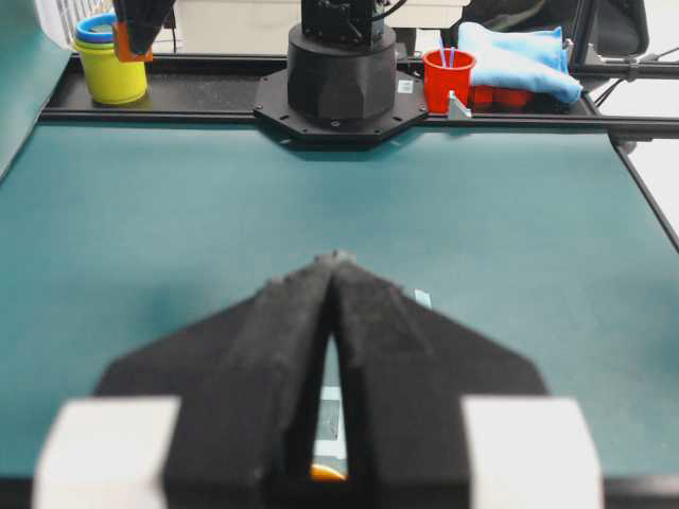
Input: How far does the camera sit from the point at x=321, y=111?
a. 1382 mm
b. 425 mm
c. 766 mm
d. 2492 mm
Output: c.
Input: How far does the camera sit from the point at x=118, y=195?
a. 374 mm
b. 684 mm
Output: b.
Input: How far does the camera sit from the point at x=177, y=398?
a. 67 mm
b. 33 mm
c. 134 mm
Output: a.
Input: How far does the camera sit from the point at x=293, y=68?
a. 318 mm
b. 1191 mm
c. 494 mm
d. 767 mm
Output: d.
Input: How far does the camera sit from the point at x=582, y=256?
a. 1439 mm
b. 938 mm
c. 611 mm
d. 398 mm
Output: c.
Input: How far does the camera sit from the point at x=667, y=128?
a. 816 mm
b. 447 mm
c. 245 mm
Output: a.
